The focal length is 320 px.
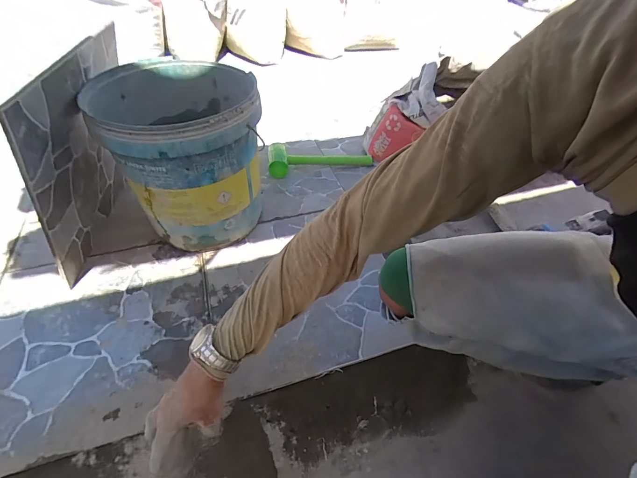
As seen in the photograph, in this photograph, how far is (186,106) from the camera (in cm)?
74.1

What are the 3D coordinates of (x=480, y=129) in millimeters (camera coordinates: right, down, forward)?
(123, -83, 244)

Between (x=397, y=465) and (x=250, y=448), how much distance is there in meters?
0.23

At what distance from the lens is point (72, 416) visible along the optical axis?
510mm

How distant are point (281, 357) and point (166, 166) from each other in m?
0.40

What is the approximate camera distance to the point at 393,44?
168.2 centimetres

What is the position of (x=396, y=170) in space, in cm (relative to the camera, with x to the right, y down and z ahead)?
(7.8, -6.8, 32.0)

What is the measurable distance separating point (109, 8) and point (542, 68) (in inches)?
58.04

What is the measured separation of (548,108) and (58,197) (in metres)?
0.70

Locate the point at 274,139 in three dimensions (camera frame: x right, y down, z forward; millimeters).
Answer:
(-282, -644, 2074)

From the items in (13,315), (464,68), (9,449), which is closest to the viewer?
(9,449)

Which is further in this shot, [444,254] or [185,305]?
[185,305]

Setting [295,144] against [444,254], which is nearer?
[444,254]

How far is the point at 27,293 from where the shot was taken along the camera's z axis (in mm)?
655

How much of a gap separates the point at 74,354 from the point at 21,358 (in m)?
0.09

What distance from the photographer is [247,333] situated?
39.1 centimetres

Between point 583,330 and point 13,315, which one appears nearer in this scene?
point 583,330

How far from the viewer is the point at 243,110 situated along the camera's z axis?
1.861 ft

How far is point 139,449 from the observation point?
487mm

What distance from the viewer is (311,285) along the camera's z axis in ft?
1.27

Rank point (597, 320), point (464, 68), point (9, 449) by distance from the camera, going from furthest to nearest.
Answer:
point (464, 68)
point (9, 449)
point (597, 320)

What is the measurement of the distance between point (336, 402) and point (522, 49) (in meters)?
0.54

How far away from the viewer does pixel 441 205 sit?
0.29 metres
